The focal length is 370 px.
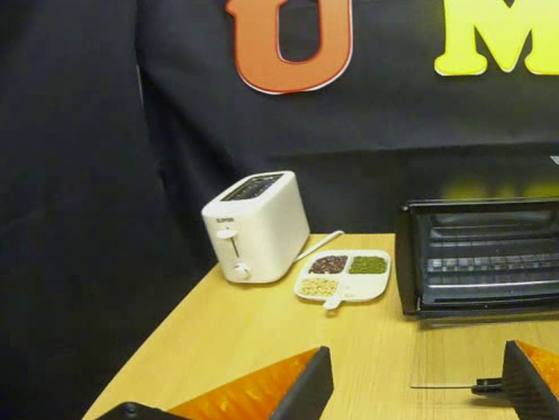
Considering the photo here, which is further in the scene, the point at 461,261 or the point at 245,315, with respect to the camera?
the point at 245,315

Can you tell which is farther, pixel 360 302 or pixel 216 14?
pixel 216 14

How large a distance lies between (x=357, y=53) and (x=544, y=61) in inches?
15.80

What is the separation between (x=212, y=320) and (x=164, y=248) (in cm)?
39.3

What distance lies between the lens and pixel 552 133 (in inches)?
22.08

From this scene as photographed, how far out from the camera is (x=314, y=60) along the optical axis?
0.699 metres

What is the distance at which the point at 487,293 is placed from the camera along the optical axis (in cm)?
39.7

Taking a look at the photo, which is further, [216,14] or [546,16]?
[216,14]

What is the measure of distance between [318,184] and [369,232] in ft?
0.546

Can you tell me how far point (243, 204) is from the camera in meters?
0.572

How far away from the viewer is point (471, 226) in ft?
1.711

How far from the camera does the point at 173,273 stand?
2.982ft

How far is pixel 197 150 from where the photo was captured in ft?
2.789

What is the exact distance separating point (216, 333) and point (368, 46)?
0.658 meters

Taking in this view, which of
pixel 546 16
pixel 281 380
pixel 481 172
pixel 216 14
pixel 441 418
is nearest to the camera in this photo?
pixel 281 380

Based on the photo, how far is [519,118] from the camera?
58.3 centimetres

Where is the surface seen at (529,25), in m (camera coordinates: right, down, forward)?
(0.470, -0.448, 0.515)

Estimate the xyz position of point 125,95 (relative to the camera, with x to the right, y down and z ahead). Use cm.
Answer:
(-38.3, -27.9, 74.4)

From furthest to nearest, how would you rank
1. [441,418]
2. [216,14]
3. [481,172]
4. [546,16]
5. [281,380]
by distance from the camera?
1. [216,14]
2. [546,16]
3. [481,172]
4. [441,418]
5. [281,380]

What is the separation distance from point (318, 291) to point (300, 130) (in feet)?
1.291

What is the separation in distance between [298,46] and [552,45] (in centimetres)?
54.6

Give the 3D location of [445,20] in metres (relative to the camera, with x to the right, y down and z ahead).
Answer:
(0.301, -0.445, 0.581)

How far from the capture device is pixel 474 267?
0.438 metres
